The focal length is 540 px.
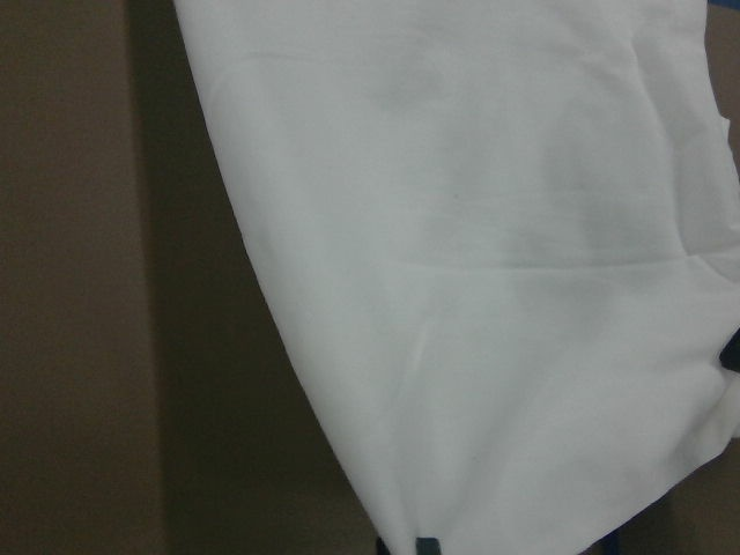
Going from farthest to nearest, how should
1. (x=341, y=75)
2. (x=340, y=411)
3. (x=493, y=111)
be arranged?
(x=493, y=111), (x=341, y=75), (x=340, y=411)

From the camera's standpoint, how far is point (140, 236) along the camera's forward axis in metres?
0.209

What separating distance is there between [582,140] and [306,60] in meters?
0.156

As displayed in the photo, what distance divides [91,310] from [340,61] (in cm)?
15.2

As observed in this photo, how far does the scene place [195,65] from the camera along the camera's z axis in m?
0.221

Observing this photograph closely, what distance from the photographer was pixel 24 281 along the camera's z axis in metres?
0.192

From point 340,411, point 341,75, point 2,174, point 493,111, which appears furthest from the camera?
point 493,111

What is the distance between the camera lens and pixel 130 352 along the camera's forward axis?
199 millimetres

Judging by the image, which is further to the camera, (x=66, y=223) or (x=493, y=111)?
(x=493, y=111)

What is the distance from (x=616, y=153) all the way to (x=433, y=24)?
0.411ft

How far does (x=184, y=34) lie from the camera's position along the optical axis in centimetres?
22.4

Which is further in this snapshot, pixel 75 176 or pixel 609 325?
pixel 609 325

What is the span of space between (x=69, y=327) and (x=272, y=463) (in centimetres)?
9.0

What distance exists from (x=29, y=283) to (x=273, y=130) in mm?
109

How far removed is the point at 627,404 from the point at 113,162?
0.822ft

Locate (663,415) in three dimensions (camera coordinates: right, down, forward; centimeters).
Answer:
(14.4, 6.7, 26.5)

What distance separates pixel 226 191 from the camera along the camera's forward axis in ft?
0.737

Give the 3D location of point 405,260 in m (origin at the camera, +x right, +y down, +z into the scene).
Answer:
(0.015, -0.009, 0.234)

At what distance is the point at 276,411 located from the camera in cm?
21.3

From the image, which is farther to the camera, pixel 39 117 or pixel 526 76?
pixel 526 76

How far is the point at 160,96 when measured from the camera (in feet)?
0.733

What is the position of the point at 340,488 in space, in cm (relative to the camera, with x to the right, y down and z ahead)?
(-1.2, 8.4, 21.6)

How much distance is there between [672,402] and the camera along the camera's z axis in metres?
0.270
